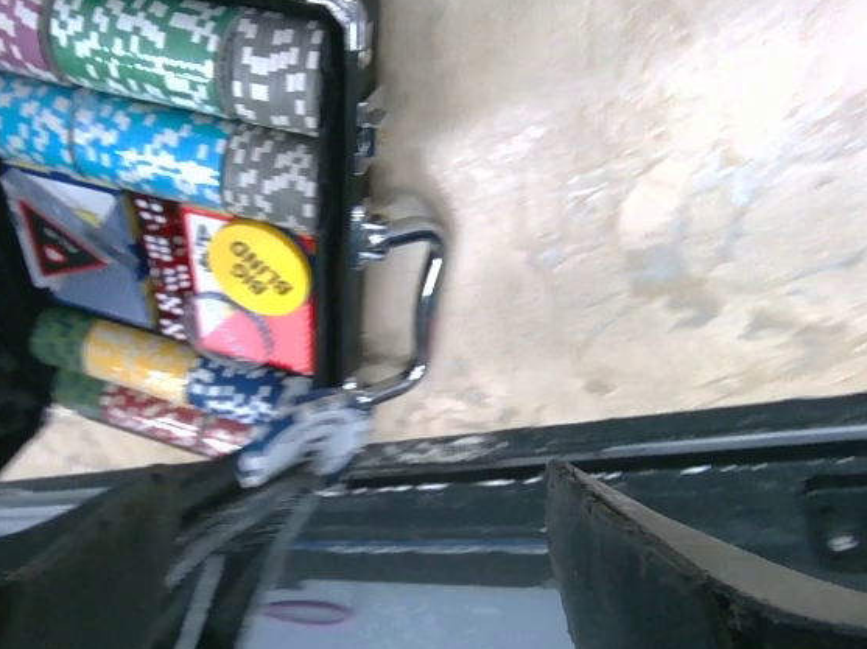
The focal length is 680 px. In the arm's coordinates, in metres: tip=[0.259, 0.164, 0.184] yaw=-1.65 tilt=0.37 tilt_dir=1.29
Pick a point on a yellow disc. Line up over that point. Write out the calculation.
Yellow disc: pixel (257, 259)
Spot straight below the gripper: (519, 153)
Offset right in the picture: about -0.102 m
Offset up in the picture: about -0.049 m
Picture right, in the arm's axes = (cos(yaw), sin(yaw)) = (cos(-1.65), sin(-1.65)) = (-0.079, -0.997)
Picture up, in the arm's axes = (-sin(yaw), cos(yaw)) = (0.997, -0.079)
Move = offset right * picture right + offset up * picture up = -0.102 * (-0.079, -0.997) + (-0.049) * (0.997, -0.079) = (-0.041, 0.106) m
Target = tip + move = (0.259, 0.164) + (-0.041, 0.106) = (0.218, 0.270) m
Distance to move = sqrt((-0.041)^2 + 0.106^2) = 0.114 m
Already lined up (within 0.02 m)? 0.114 >= 0.02, so no
